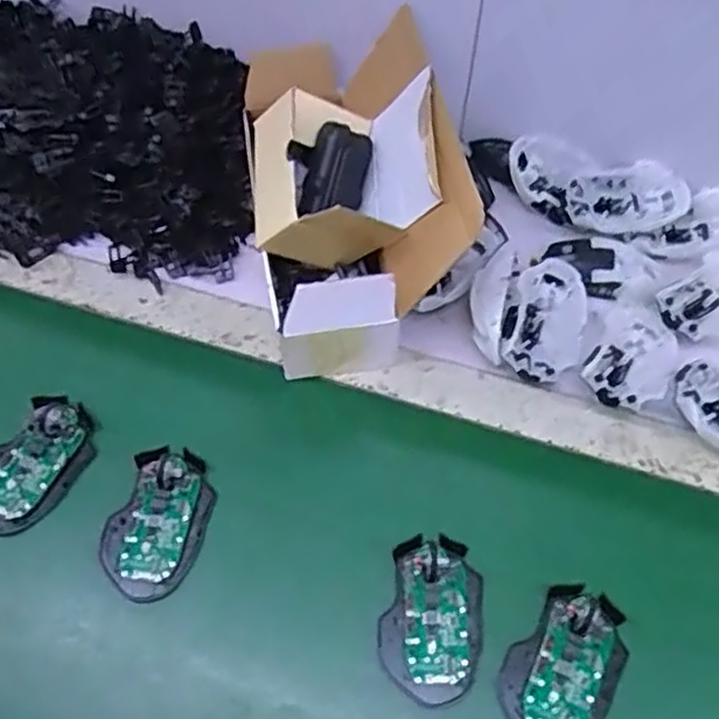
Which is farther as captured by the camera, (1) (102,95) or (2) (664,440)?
(1) (102,95)

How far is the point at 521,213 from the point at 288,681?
0.479 m

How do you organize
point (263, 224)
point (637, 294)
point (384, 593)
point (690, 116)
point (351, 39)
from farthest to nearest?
1. point (351, 39)
2. point (690, 116)
3. point (637, 294)
4. point (263, 224)
5. point (384, 593)

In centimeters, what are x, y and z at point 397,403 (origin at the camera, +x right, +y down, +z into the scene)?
(3.2, 3.8, 63.0)

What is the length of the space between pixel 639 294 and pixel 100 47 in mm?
545

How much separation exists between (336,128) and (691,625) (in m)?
0.471

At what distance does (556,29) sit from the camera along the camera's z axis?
72.7 centimetres

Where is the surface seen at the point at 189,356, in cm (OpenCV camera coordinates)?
(-15.0, -0.2, 65.3)

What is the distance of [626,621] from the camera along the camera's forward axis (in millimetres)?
532

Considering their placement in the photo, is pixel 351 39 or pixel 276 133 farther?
pixel 351 39

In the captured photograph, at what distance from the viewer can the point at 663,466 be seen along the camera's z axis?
604mm

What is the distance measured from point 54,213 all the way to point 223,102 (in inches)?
7.45

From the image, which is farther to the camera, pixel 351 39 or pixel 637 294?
pixel 351 39

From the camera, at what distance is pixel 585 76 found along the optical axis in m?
0.766

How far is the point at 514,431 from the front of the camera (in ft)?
2.021

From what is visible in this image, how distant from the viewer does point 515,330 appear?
63.1 centimetres

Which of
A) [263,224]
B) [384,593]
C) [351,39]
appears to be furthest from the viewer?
[351,39]

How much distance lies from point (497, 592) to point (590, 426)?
0.544 feet

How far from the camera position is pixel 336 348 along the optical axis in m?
0.640

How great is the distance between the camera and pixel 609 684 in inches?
20.21

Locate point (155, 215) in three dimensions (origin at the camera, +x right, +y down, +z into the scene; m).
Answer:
(-0.186, -0.131, 0.677)

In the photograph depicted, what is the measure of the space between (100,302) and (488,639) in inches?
17.18

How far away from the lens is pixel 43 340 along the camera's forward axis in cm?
65.0
